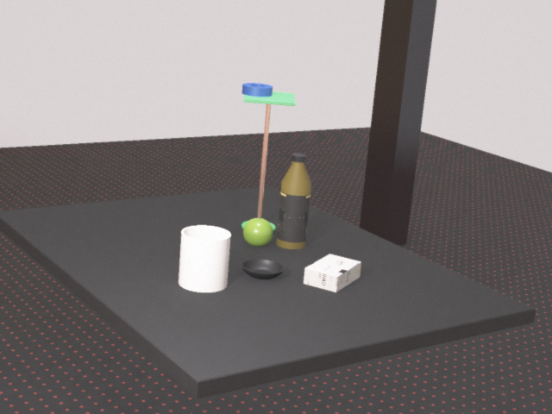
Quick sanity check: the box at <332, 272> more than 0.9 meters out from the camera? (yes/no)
Yes

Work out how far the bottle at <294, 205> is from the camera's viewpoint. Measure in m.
2.06 meters

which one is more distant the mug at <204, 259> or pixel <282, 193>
Pixel <282, 193>

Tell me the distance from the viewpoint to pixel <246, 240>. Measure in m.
2.07 meters

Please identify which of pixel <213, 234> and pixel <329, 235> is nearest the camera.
Pixel <213, 234>

